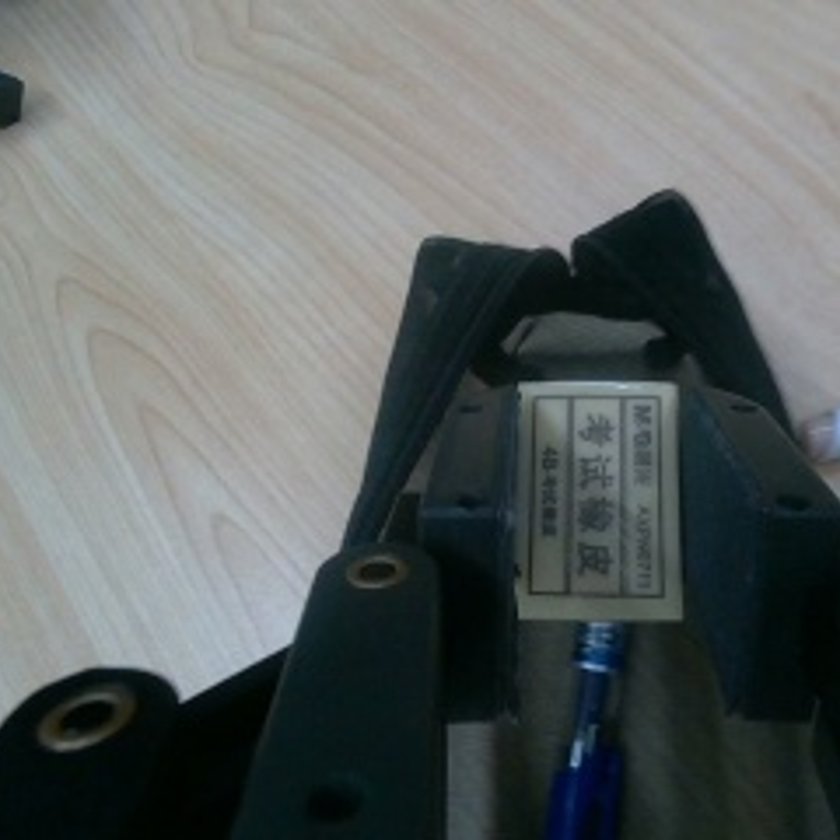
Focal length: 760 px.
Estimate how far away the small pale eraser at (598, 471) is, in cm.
9.9
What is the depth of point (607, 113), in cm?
25.5
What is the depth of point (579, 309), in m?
0.196
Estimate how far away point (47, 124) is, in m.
0.301
